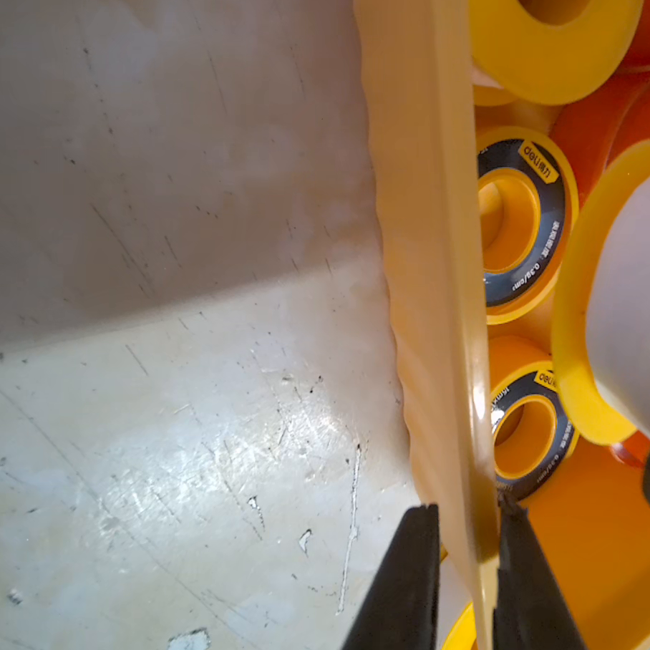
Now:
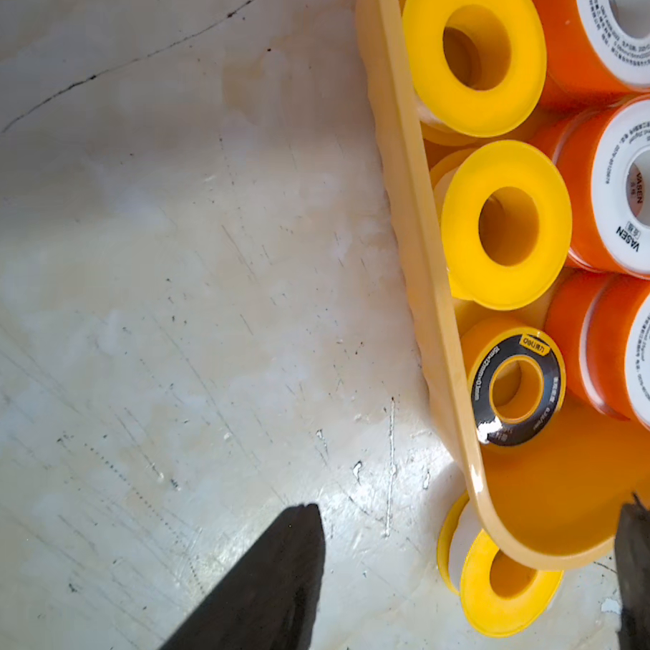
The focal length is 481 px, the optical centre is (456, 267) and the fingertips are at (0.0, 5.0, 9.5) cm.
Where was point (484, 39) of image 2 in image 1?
out of view
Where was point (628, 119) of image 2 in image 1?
out of view
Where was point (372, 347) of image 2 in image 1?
[334, 382]
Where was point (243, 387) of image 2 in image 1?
[132, 451]
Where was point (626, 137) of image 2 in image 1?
out of view
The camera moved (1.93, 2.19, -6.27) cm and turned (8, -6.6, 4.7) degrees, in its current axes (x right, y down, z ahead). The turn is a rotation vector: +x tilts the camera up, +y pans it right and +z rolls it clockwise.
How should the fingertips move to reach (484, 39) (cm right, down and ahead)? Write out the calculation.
Match in image 1: out of view, so can't triangulate
Depth by eye ≈ 17.8 cm
Right of the camera ≈ 1.0 cm
Down from the camera ≈ -7.9 cm
Offset = (right, down, depth) - fingertips = (1.0, -7.9, 17.8) - (0.0, 5.0, 9.5) = (1.0, -12.9, 8.3) cm
Between the fingers? no
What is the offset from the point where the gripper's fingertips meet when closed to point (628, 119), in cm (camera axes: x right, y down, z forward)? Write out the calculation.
Match in image 1: out of view, so can't triangulate
Depth by eye ≈ 18.9 cm
Right of the camera ≈ 6.8 cm
Down from the camera ≈ -5.5 cm
Offset = (right, down, depth) - fingertips = (6.8, -5.5, 18.9) - (0.0, 5.0, 9.5) = (6.8, -10.5, 9.4) cm
Between the fingers? no
